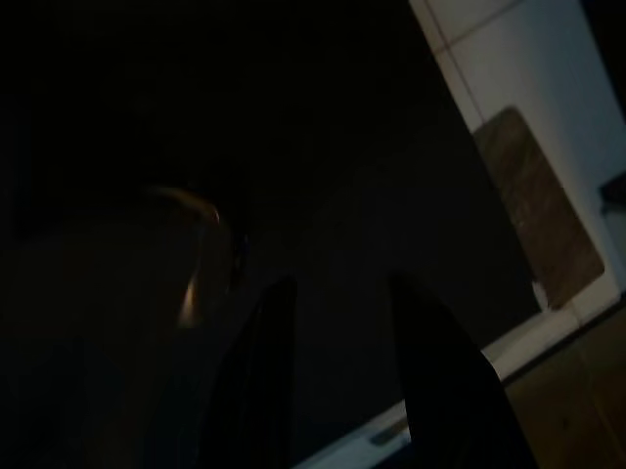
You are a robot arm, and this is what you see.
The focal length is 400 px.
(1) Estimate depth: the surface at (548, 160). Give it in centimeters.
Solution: Approximately 80.7 centimeters.
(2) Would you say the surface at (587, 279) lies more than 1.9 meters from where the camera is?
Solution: no
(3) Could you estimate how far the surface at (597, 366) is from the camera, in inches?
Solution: Somewhere near 37.5 inches.
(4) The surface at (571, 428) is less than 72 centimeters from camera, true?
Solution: no
